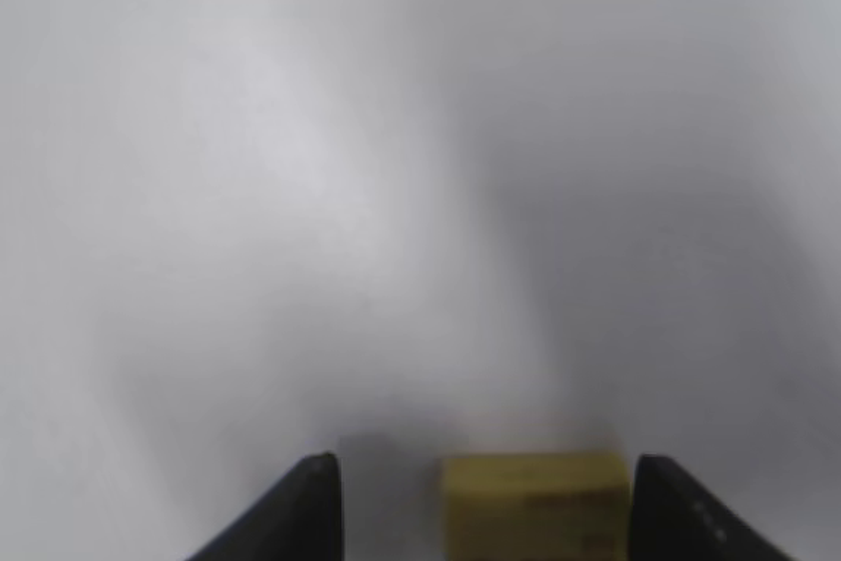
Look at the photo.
Question: How far apart sideways are the gripper tips and the small yellow eraser at (531, 522), and in what direction?
Answer: It's 0.8 cm right.

Question: What's the distance to the small yellow eraser at (531, 522) from the camera position?
Answer: Around 12.4 cm.

